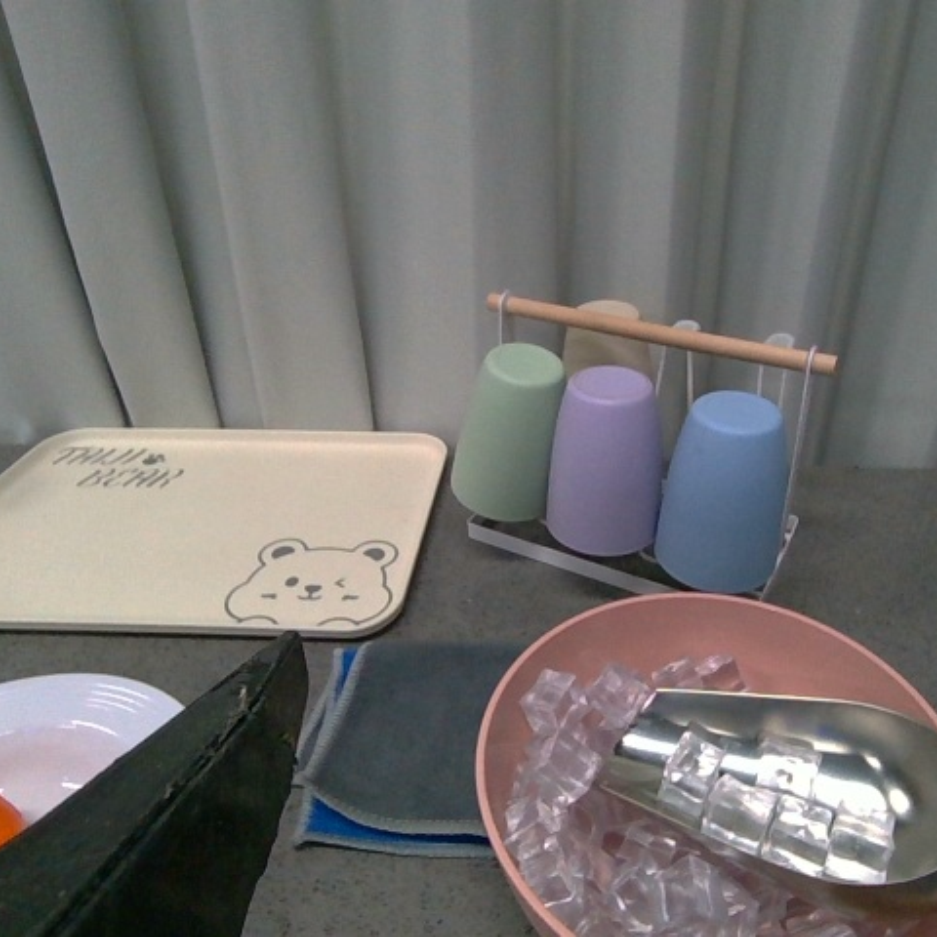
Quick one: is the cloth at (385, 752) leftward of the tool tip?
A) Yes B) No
A) Yes

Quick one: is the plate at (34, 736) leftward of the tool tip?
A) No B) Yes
B) Yes

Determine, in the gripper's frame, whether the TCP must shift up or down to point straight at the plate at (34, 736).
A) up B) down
B) down

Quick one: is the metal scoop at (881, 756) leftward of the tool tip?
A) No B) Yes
A) No

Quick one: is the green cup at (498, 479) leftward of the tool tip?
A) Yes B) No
A) Yes

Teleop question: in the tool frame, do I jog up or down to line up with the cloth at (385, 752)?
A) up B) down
B) down

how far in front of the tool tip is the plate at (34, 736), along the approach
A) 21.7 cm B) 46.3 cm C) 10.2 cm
A) 21.7 cm

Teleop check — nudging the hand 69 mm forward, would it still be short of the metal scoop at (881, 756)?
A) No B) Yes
B) Yes

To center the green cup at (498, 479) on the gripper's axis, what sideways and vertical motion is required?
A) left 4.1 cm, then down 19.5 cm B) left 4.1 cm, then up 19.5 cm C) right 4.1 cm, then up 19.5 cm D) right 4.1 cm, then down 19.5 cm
A) left 4.1 cm, then down 19.5 cm

